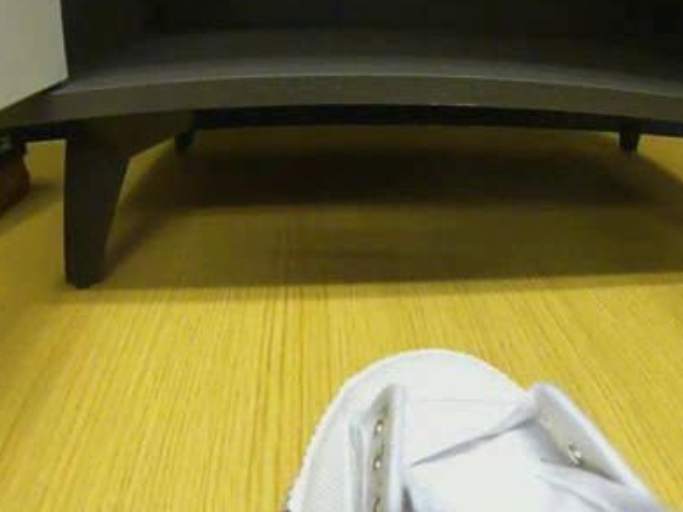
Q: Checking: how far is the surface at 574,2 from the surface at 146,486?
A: 0.507 m.
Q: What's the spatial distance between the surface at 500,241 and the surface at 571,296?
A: 0.069 m.
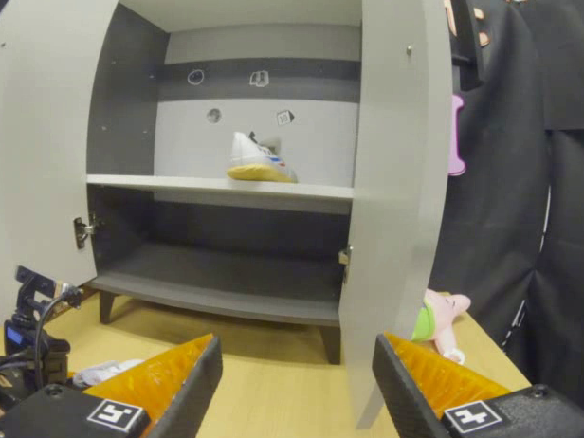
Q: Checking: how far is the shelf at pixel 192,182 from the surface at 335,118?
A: 0.384 m.
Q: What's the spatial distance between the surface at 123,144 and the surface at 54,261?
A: 0.318 m.
